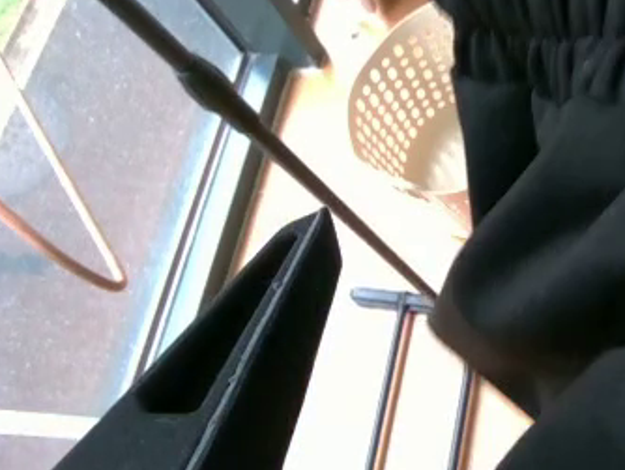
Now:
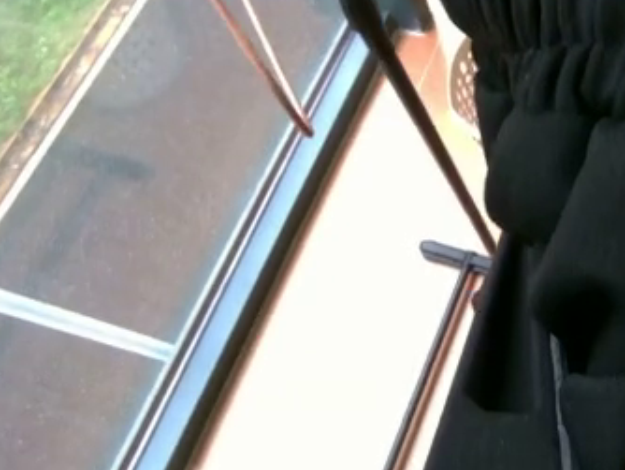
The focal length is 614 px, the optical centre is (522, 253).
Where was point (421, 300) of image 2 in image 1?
[363, 348]
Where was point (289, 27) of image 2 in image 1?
[169, 86]
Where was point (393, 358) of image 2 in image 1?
[344, 415]
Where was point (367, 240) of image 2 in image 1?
hidden
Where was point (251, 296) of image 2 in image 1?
hidden
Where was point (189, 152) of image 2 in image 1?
[78, 242]
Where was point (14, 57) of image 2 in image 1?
out of view
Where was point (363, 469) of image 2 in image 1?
out of view
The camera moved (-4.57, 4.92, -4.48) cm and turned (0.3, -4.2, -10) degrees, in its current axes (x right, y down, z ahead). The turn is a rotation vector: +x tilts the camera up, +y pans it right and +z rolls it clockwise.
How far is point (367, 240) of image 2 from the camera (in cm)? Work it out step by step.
In image 1: hidden, so can't triangulate
Estimated depth ≈ 134.5 cm
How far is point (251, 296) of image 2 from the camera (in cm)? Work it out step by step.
In image 1: hidden, so can't triangulate
Estimated depth ≈ 125.1 cm
